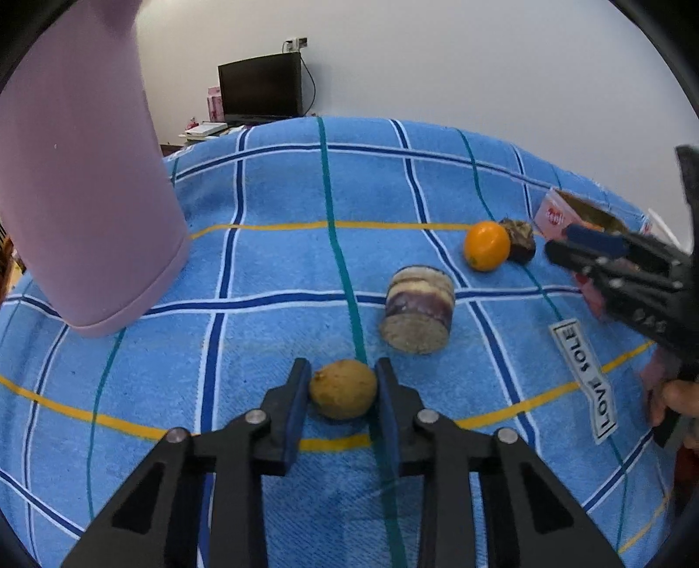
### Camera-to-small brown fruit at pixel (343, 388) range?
approx. 4.0 in

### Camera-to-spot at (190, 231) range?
approx. 7.8 in

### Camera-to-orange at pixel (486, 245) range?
approx. 6.6 in

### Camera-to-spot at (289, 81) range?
approx. 44.9 in

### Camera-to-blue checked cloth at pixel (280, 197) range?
approx. 8.2 in

